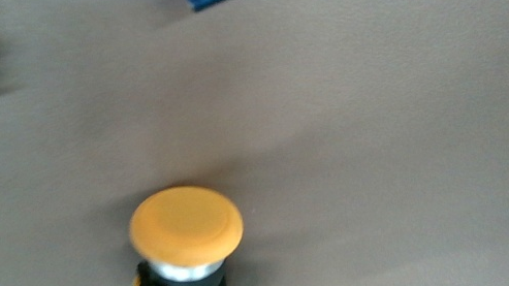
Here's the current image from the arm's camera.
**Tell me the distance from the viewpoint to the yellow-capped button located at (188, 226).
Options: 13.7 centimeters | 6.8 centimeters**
13.7 centimeters

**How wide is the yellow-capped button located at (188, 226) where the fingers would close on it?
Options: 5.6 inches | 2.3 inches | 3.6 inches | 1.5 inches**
1.5 inches

